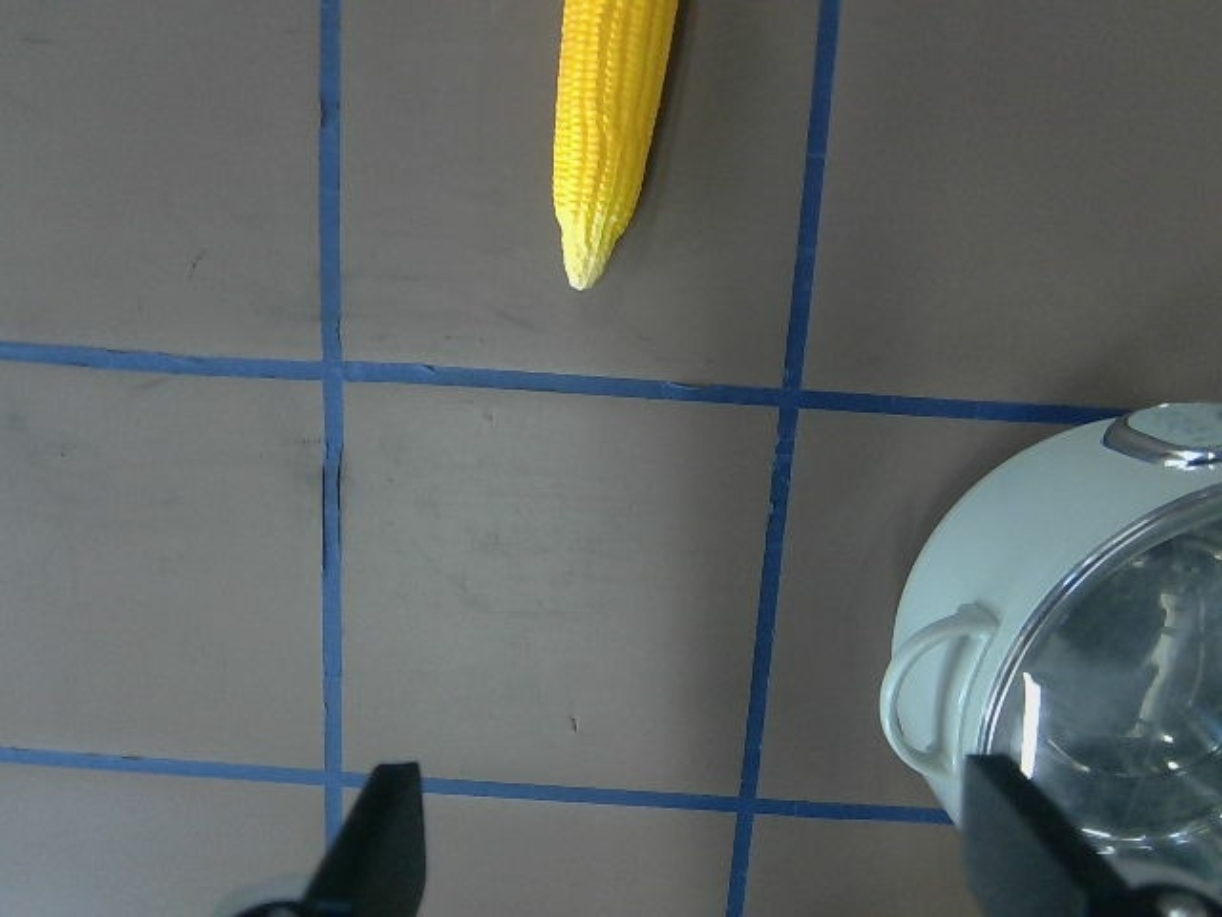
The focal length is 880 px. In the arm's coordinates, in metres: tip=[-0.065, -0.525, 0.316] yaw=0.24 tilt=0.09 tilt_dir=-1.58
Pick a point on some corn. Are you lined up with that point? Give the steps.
Corn: pixel (613, 39)
Going straight down, the gripper lands at: (653, 454)
Error right in the picture ≈ -0.018 m
Error up in the picture ≈ 0.195 m
Picture right, in the arm's axes = (cos(yaw), sin(yaw)) = (cos(0.24), sin(0.24)) = (0.971, 0.238)
Picture up, in the arm's axes = (-sin(yaw), cos(yaw)) = (-0.238, 0.971)
Move = error right × picture right + error up × picture up = -0.018 × (0.971, 0.238) + 0.195 × (-0.238, 0.971) = (-0.064, 0.185) m
Target = tip + move = (-0.065, -0.525) + (-0.064, 0.185) = (-0.129, -0.340) m
Length of the move = √((-0.064)² + 0.185²) = 0.196 m
Lined up (within 0.02 m)? 0.196 ≥ 0.02, so no
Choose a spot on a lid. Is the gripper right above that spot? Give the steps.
Lid: pixel (1104, 707)
Going straight down, the gripper lands at: (653, 454)
Error right in the picture ≈ 0.217 m
Error up in the picture ≈ -0.115 m
Picture right, in the arm's axes = (cos(yaw), sin(yaw)) = (cos(0.24), sin(0.24)) = (0.971, 0.238)
Picture up, in the arm's axes = (-sin(yaw), cos(yaw)) = (-0.238, 0.971)
Move = error right × picture right + error up × picture up = 0.217 × (0.971, 0.238) + (-0.115) × (-0.238, 0.971) = (0.238, -0.060) m
Target = tip + move = (-0.065, -0.525) + (0.238, -0.060) = (0.173, -0.585) m
Length of the move = √(0.238² + (-0.060)²) = 0.245 m
Lined up (within 0.02 m)? 0.245 ≥ 0.02, so no
